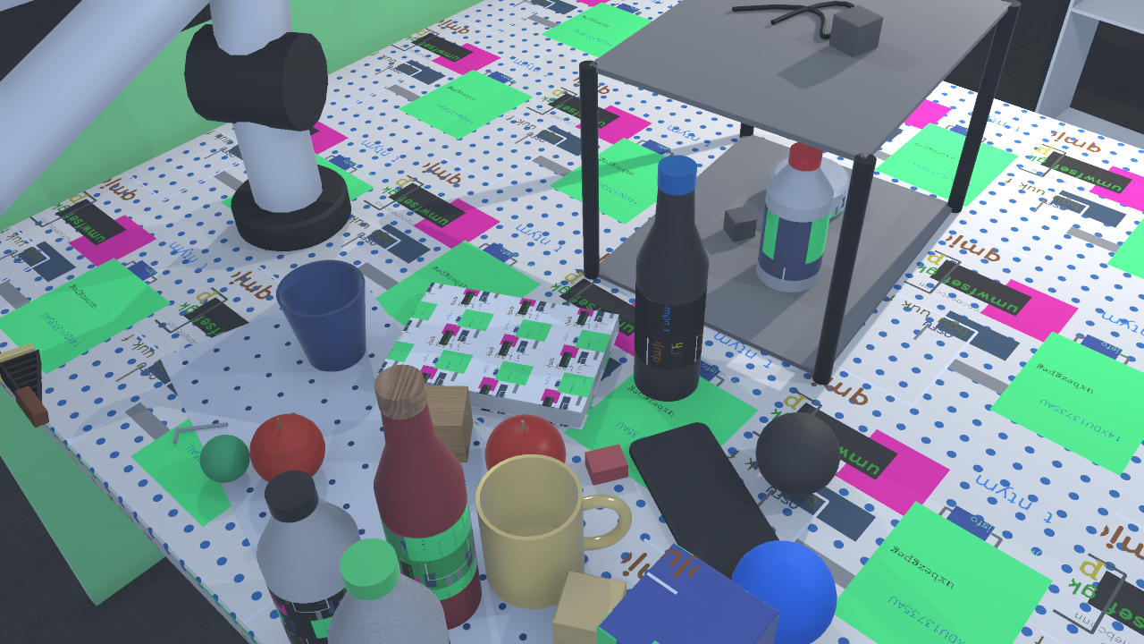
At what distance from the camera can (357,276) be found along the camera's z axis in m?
0.93

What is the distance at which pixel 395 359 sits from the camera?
3.025 ft

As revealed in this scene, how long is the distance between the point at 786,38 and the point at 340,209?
49.8cm

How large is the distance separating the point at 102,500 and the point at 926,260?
112.1 centimetres

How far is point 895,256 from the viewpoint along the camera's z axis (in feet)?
3.42

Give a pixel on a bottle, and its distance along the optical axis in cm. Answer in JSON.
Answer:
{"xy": [304, 555], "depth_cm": 62.2}

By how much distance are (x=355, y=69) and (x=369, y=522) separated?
0.77 m

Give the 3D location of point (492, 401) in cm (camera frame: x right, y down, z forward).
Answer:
(-7.1, 7.0, 89.4)

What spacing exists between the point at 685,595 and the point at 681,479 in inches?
12.17

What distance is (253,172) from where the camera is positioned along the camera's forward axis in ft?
3.44

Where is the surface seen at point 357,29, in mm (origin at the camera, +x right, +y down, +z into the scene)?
(-291, -395, 1369)

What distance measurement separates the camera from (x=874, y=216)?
1.09 meters

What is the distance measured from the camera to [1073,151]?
118.4cm

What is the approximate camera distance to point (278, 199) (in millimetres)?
1065

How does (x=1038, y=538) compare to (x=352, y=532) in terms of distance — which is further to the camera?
(x=1038, y=538)

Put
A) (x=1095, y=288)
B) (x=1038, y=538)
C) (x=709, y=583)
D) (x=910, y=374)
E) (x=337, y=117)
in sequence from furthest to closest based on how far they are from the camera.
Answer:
1. (x=337, y=117)
2. (x=1095, y=288)
3. (x=910, y=374)
4. (x=1038, y=538)
5. (x=709, y=583)

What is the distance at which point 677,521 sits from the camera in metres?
0.80

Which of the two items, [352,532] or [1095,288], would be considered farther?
[1095,288]
